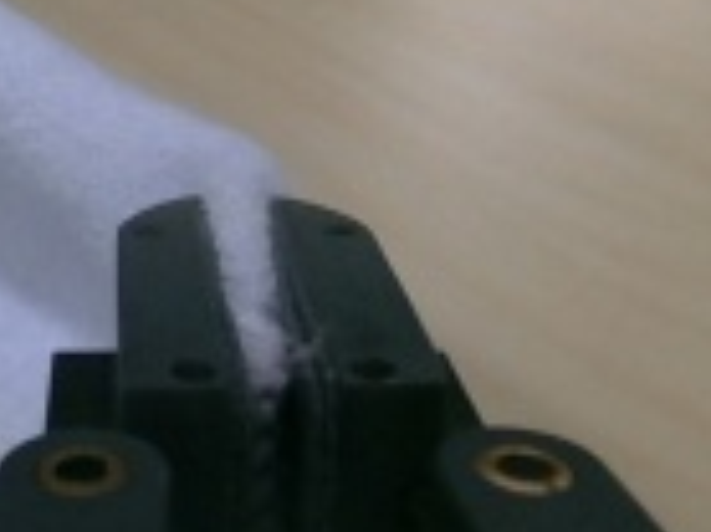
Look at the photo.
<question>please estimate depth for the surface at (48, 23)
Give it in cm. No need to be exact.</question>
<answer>About 43 centimeters.</answer>
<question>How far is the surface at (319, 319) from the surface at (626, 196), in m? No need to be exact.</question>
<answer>About 0.28 meters.</answer>
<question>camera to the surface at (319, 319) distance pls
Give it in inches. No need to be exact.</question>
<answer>About 3 inches.</answer>
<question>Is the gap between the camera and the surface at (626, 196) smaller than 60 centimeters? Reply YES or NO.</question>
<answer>YES.</answer>
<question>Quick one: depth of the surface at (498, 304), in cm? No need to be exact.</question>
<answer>About 32 centimeters.</answer>
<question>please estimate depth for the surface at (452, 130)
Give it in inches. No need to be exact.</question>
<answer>About 15 inches.</answer>
